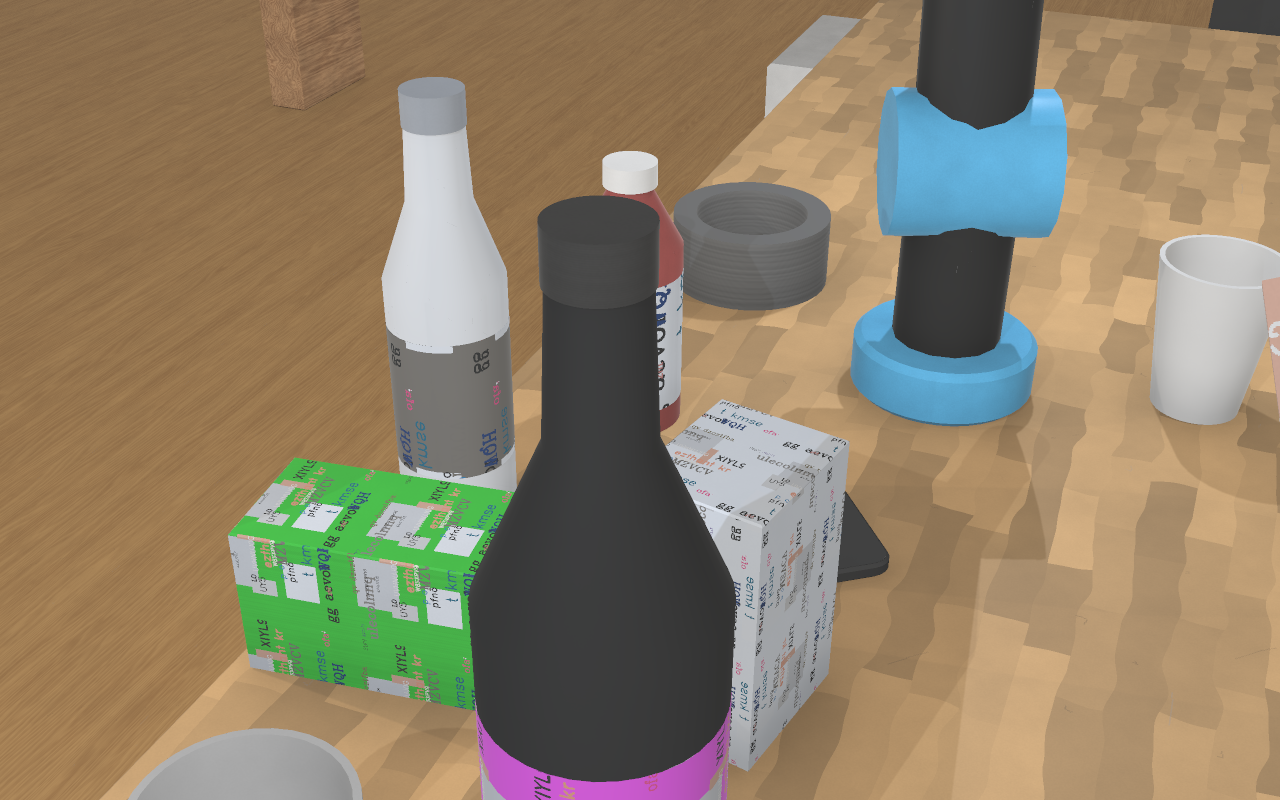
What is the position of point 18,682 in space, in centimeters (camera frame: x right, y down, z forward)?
(-76.6, 34.8, 180.0)

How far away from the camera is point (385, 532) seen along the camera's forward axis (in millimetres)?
628

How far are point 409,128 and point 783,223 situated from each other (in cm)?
43.0

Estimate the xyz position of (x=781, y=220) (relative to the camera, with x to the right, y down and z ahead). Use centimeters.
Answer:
(10.0, -12.7, 103.1)

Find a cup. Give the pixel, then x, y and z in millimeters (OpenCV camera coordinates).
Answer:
[1208,325], at (317, -41, 814)

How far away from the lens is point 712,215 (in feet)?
3.372

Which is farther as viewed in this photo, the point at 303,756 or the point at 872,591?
the point at 872,591

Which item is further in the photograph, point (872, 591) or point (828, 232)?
point (828, 232)

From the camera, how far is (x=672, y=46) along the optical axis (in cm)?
404.7

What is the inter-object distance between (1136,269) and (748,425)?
53.2cm

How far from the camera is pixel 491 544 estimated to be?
408mm

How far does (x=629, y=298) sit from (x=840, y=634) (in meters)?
0.373

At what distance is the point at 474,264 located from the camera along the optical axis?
68.0 cm

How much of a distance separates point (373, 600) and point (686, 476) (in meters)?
0.151

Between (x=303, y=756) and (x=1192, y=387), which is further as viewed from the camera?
(x=1192, y=387)

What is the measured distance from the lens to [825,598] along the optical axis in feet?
2.066

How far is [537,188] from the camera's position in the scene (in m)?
3.165

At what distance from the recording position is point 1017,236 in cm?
81.6
